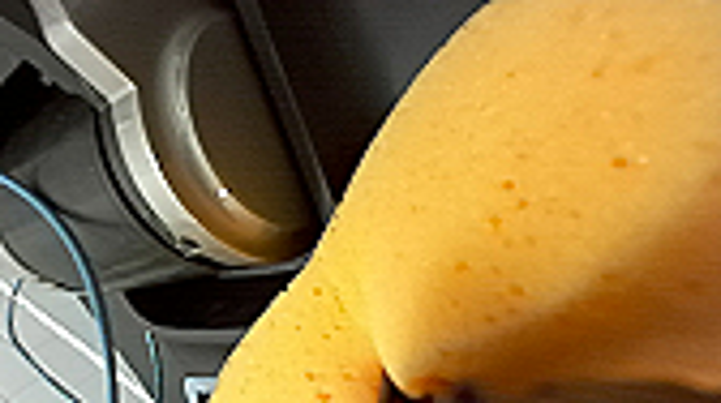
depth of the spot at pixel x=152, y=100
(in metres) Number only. 0.130
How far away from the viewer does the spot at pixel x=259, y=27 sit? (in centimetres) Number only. 15.7
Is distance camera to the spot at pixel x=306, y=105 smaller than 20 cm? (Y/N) Y.
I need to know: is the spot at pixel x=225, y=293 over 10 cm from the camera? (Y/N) Y.
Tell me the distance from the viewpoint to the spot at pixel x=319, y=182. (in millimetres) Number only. 170
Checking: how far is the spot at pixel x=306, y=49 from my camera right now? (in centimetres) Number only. 16.5
